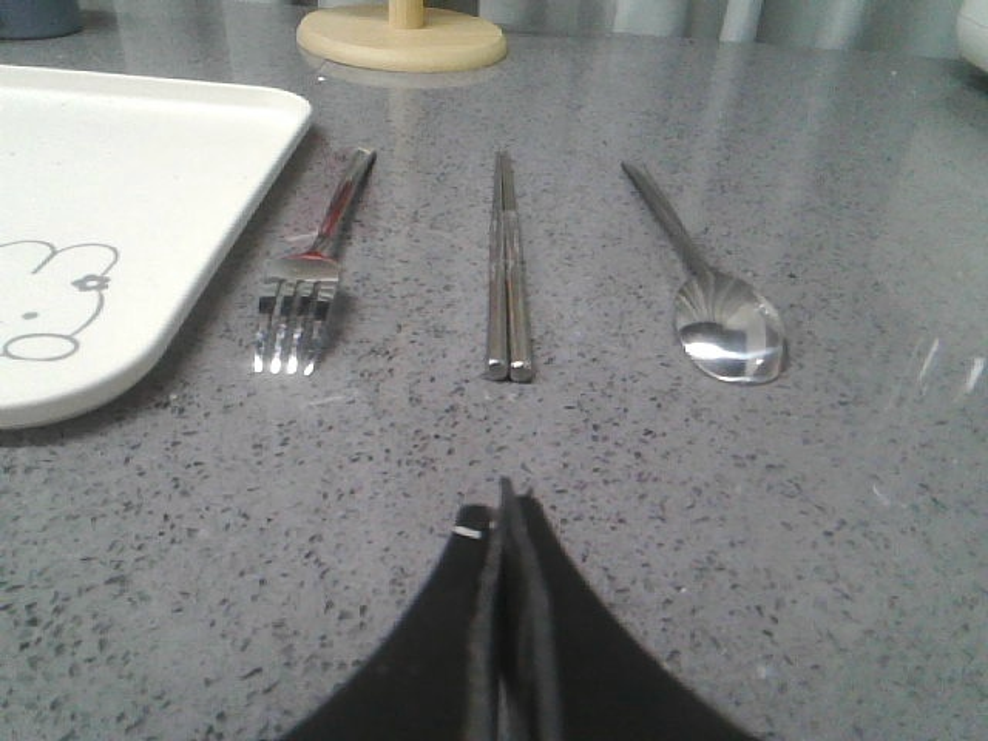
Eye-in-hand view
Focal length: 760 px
Does the right half of the photo contain more or less of the spoon at column 729, row 331 than the left half?
Answer:
More.
If this photo were flipped top-to-bottom, would the spoon at column 729, row 331 be to the right or left of the fork at column 300, row 281?
Answer:
Right.
If the gripper pulled the fork at column 300, row 281 sideways toward itself, which way would the fork at column 300, row 281 slide, left or right, from the camera's view?
Answer:
Right.
